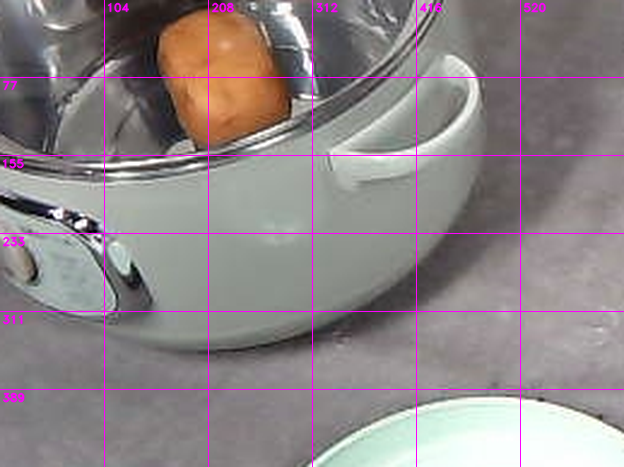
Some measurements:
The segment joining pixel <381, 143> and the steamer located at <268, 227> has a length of 2.3 in.
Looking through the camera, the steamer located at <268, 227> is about 18.0 in away.
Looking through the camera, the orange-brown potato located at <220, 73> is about 20.7 in away.
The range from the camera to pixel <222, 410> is 20.5 in.
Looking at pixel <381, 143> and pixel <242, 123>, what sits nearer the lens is pixel <381, 143>.
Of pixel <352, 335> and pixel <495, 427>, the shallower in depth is pixel <495, 427>.
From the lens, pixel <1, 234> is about 19.0 in away.
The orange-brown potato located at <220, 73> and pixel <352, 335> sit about 5.4 in from each other.
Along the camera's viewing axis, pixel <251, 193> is 17.5 in out.
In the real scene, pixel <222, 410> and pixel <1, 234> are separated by 4.9 in, point to point.
